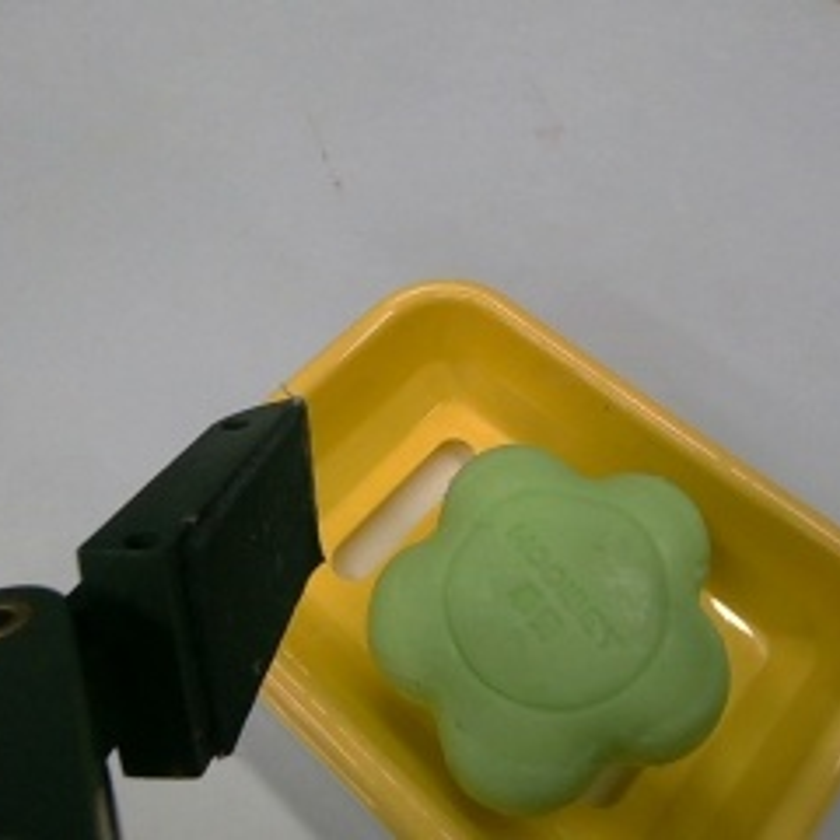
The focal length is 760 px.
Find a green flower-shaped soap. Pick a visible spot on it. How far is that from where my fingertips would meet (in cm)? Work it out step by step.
Where the fingertips would meet: at (580, 464), depth ≈ 11.2 cm
Green flower-shaped soap: at (551, 624), depth ≈ 12.8 cm
Ahead = object depth − fingertip depth = 12.8 − 11.2 = 1.6 cm
Right of the fingertips ≈ -0.4 cm
Down from the fingertips ≈ 2.8 cm
Straight-line distance = √(ahead² + right² + down²) = √(1.6² + (-0.4)² + 2.8²) = 3.2 cm
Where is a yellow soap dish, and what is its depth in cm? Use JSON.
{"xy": [796, 579], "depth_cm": 15.2}
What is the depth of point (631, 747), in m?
0.123
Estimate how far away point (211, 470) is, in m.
0.082
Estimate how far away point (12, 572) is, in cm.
18.0
